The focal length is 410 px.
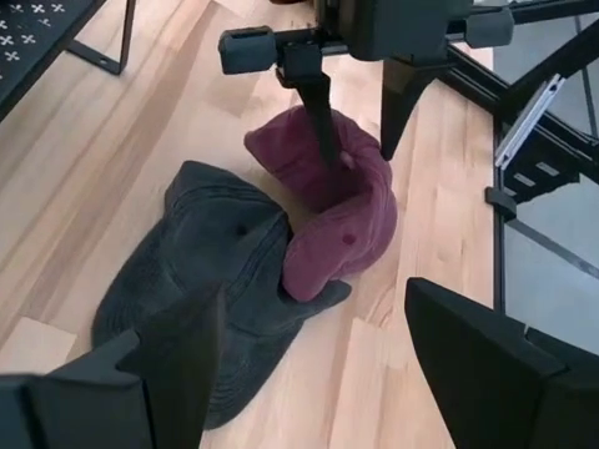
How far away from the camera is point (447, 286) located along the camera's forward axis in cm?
49.6

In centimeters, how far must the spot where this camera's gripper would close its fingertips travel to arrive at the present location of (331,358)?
30.2

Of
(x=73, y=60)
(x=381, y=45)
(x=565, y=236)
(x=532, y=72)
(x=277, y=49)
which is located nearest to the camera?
(x=381, y=45)

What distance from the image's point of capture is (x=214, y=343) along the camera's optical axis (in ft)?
0.30

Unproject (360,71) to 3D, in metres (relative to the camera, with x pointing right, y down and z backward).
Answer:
(0.086, -0.219, -0.583)

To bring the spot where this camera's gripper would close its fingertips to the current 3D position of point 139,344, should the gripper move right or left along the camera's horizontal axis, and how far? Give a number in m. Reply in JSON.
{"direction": "left", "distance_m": 0.033}

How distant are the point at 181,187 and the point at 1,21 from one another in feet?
0.52

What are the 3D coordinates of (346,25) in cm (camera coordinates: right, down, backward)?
(2.5, -10.7, -21.9)

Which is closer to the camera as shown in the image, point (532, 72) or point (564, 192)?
point (532, 72)

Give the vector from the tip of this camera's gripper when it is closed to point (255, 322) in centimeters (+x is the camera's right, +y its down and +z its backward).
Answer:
(-4.1, 5.7, -20.7)

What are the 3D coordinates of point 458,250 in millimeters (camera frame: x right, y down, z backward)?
(205, 33, -531)

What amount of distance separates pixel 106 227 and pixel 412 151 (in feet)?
1.33

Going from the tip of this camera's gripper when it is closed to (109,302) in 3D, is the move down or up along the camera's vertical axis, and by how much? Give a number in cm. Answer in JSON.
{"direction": "down", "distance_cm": 4.1}

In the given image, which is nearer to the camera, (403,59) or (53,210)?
(403,59)

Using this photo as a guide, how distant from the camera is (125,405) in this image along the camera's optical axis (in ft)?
0.17

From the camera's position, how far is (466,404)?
0.262 feet

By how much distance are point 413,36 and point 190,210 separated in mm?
201

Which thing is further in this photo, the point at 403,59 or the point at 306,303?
the point at 306,303

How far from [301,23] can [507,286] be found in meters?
0.46

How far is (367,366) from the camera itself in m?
0.40

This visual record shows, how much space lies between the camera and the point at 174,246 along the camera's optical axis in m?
0.32

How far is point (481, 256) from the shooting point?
54.5cm

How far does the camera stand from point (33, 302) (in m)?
0.29

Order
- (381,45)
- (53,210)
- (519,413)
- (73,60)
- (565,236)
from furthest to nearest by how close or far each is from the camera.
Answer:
(565,236) > (73,60) > (53,210) > (381,45) > (519,413)

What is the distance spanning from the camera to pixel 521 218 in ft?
6.95

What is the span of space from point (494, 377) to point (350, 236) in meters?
0.24

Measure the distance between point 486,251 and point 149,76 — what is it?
1.549ft
